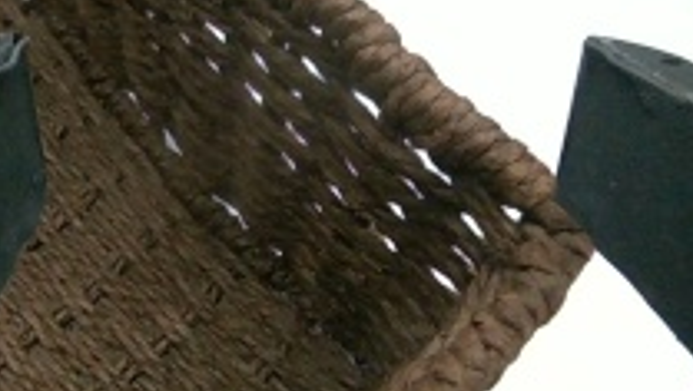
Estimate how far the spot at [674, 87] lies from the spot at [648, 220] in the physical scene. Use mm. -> 16 millimetres
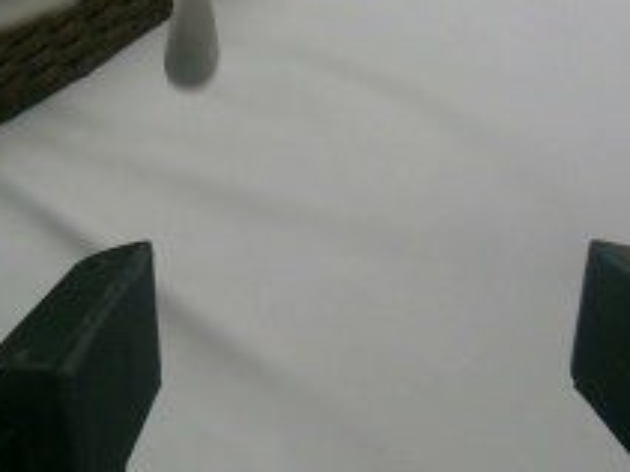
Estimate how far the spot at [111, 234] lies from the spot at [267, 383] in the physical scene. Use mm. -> 122 millimetres
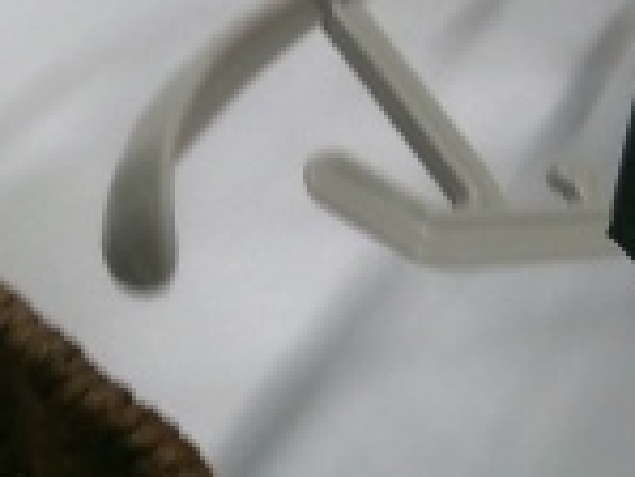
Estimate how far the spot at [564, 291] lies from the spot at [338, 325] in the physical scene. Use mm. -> 78 millimetres
